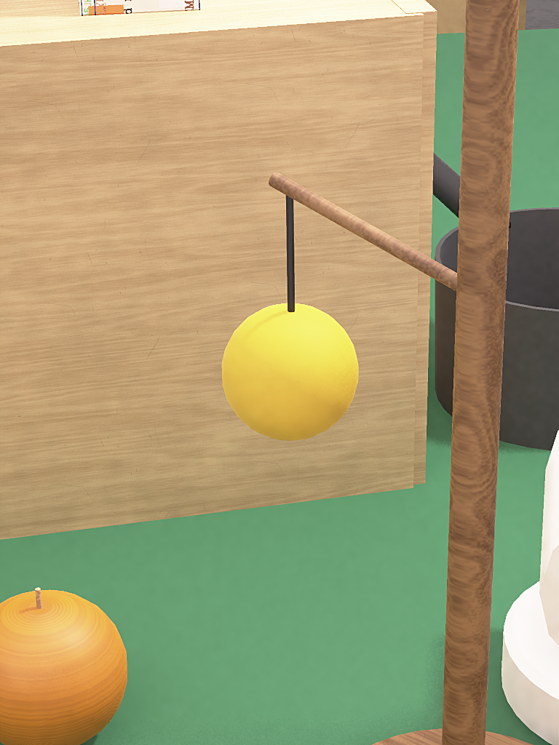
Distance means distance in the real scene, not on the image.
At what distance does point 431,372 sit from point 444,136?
483mm

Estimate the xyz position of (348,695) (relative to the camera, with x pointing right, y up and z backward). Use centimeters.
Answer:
(3.4, -15.9, -87.0)

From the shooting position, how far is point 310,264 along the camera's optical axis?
3.184 feet

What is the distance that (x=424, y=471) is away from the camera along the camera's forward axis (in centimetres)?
105.0

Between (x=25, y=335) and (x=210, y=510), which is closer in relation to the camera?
(x=25, y=335)

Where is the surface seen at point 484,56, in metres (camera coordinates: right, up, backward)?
(0.070, 0.108, -0.606)

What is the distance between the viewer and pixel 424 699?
2.841 ft

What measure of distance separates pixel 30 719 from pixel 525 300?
0.55 metres

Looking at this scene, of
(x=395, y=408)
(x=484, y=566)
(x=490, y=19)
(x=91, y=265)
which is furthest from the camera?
(x=395, y=408)

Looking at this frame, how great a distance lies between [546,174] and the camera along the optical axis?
1.52 metres

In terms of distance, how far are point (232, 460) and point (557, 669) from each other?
25.9 cm

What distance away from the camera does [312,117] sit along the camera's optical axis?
93.3 cm

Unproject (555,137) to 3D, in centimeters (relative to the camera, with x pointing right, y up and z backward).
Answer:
(25.1, 21.4, -160.8)

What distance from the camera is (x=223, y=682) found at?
0.88 meters

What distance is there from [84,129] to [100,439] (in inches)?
7.14

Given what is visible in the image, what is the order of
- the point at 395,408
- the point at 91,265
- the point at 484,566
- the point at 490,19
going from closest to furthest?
the point at 490,19
the point at 484,566
the point at 91,265
the point at 395,408

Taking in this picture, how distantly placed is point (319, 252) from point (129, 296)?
4.19 inches

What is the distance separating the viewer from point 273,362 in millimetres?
704

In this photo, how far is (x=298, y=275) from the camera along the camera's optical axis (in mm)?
972

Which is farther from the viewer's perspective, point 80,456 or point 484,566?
point 80,456

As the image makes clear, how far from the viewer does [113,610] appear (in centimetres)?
93.9

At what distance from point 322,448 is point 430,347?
0.22 meters
